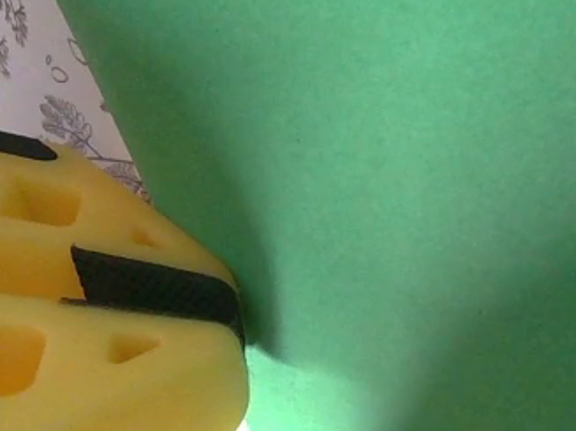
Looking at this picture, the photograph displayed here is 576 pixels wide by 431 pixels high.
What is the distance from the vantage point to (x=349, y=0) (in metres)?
0.063

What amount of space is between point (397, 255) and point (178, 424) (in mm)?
33

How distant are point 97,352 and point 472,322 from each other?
1.61 inches

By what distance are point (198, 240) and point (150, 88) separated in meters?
0.022

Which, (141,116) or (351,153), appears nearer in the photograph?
(351,153)

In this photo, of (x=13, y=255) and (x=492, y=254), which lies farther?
(x=13, y=255)

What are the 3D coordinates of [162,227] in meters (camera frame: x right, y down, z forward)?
(-0.018, 0.002, 0.100)

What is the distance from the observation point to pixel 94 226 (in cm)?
9.5

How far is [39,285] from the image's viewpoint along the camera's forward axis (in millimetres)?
92

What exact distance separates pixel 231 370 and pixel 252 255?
1.5cm

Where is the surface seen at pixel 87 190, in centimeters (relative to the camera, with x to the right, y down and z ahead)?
(-2.9, -0.3, 10.2)

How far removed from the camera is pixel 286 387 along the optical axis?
9.6 cm

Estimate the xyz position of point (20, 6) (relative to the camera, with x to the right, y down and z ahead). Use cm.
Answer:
(-4.4, -3.4, 12.2)

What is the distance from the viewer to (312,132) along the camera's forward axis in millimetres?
72

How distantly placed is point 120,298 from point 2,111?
7.3 centimetres

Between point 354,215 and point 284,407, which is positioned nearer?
point 354,215

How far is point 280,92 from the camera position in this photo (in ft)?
0.244

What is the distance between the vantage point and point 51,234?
0.091 metres

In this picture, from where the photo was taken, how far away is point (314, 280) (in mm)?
81

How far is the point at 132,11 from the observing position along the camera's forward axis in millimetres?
92

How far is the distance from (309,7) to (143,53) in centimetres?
3.4
